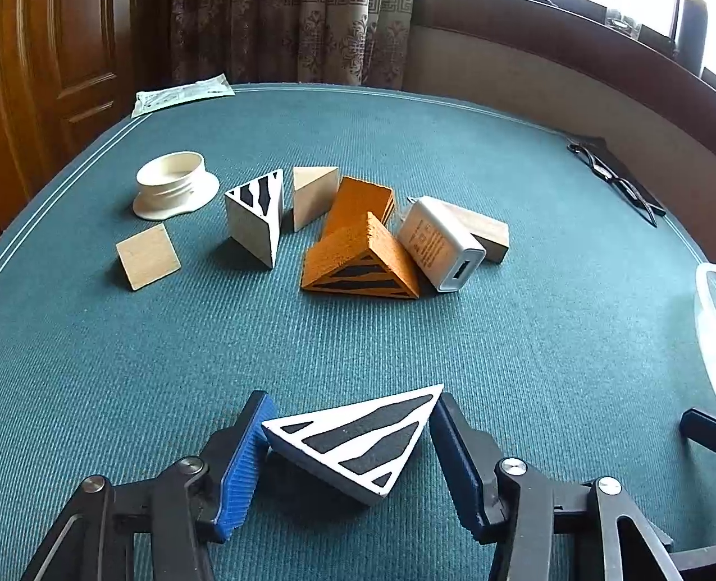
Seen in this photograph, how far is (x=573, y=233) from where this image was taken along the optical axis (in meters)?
0.241

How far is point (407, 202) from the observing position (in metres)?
0.233

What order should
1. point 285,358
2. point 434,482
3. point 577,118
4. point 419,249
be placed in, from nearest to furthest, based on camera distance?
point 434,482 → point 285,358 → point 419,249 → point 577,118

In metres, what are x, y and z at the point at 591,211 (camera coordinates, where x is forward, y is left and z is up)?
(0.277, -0.228, 0.080)

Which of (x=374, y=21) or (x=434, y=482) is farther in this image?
(x=374, y=21)

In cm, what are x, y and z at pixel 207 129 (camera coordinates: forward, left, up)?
(30.4, 15.3, 16.9)

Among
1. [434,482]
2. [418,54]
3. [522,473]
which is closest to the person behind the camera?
[522,473]

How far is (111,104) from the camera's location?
0.671m

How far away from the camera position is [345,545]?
0.296 ft

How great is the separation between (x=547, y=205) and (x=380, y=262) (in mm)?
204

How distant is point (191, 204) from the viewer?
0.670 ft

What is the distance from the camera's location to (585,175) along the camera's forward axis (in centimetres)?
34.9

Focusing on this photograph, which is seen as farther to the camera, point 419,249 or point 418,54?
point 418,54

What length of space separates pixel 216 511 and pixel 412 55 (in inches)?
31.99

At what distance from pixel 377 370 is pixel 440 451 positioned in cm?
4.8

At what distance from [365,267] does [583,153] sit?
44.6 cm

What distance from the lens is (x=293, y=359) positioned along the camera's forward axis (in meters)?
0.139

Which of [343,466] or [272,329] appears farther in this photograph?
[272,329]

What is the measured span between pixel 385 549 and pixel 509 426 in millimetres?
71

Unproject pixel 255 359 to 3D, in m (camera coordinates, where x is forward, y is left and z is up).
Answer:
(0.137, 0.043, -0.028)

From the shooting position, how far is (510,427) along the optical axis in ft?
0.413

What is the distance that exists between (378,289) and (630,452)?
156 millimetres

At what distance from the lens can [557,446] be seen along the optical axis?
0.120m
